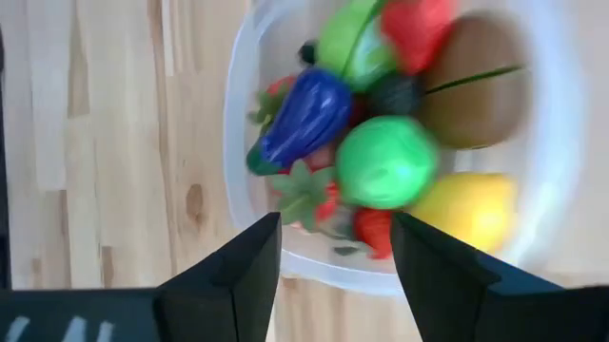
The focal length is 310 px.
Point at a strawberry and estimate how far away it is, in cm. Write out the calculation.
Position in the image: (415, 19)
Opposite edges: (387, 37), (444, 37)
Apparent span = 444 - 387 = 57 px
Physical span ≈ 2.5 cm
Distance = focal length * physical span / apparent span = 310 * 2.5 / 57 = 13.6 cm
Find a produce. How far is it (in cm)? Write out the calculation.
Position in the image: (385, 153)
Opposite edges: (336, 162), (436, 162)
Apparent span = 436 - 336 = 100 px
Physical span ≈ 4.9 cm
Distance = focal length * physical span / apparent span = 310 * 4.9 / 100 = 15.2 cm
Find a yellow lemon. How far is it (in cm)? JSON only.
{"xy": [466, 205], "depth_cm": 13.8}
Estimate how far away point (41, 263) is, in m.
0.31
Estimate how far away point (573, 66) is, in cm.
15.9
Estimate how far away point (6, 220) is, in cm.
32.6
